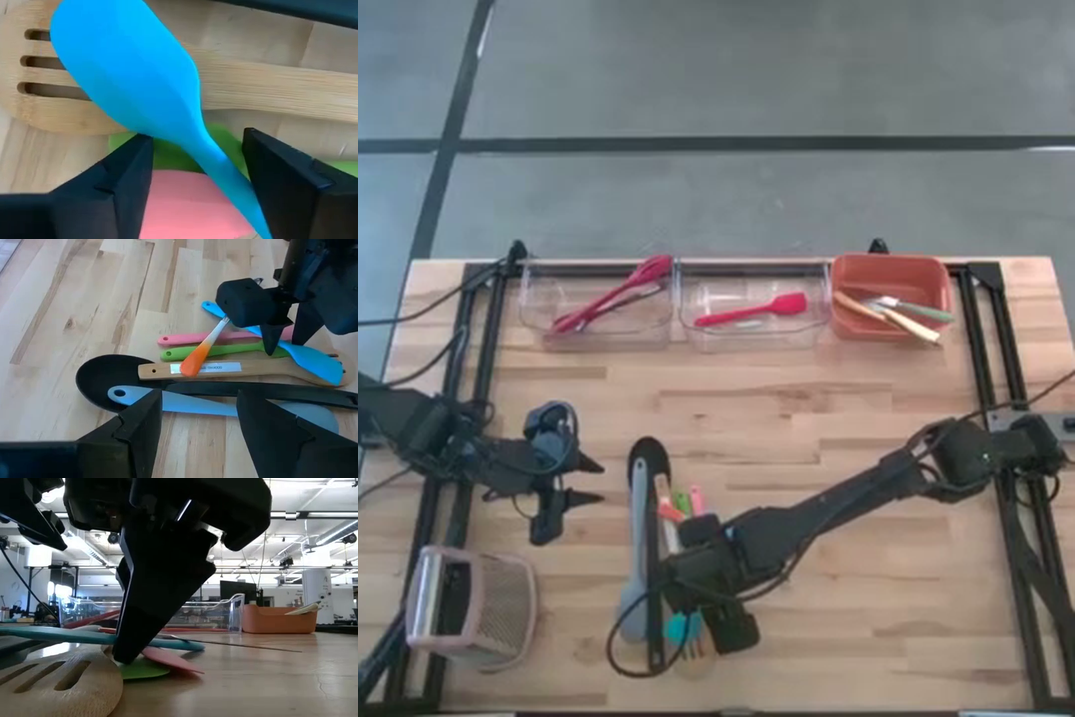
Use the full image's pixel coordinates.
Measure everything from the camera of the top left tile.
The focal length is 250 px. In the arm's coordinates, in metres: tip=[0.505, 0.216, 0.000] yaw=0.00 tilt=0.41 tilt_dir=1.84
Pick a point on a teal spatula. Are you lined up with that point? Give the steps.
Teal spatula: at (127, 62)
Spot straight below the gripper: (204, 142)
Error right in the picture ~ -0.021 m
Error up in the picture ~ 0.028 m
Picture right, in the arm's axes = (cos(yaw), sin(yaw)) = (cos(0.00), sin(0.00)) = (1.000, 0.000)
Picture up, in the arm's axes = (-sin(yaw), cos(yaw)) = (0.000, 1.000)
Move = error right * picture right + error up * picture up = -0.021 * (1.000, 0.000) + 0.028 * (0.000, 1.000) = (-0.021, 0.028) m
Target = tip + move = (0.505, 0.216) + (-0.021, 0.028) = (0.484, 0.244) m
Length of the move = sqrt((-0.021)**2 + 0.028**2) = 0.035 m
Lined up (within 0.02 m)? 0.035 >= 0.02, so no
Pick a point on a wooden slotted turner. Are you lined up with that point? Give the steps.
Wooden slotted turner: at (282, 93)
Spot straight below the gripper: (204, 142)
Error right in the picture ~ 0.030 m
Error up in the picture ~ 0.020 m
Picture right, in the arm's axes = (cos(yaw), sin(yaw)) = (cos(0.00), sin(0.00)) = (1.000, 0.000)
Picture up, in the arm's axes = (-sin(yaw), cos(yaw)) = (0.000, 1.000)
Move = error right * picture right + error up * picture up = 0.030 * (1.000, 0.000) + 0.020 * (0.000, 1.000) = (0.030, 0.020) m
Target = tip + move = (0.505, 0.216) + (0.030, 0.020) = (0.535, 0.236) m
Length of the move = sqrt(0.030**2 + 0.020**2) = 0.036 m
Lined up (within 0.02 m)? 0.036 >= 0.02, so no
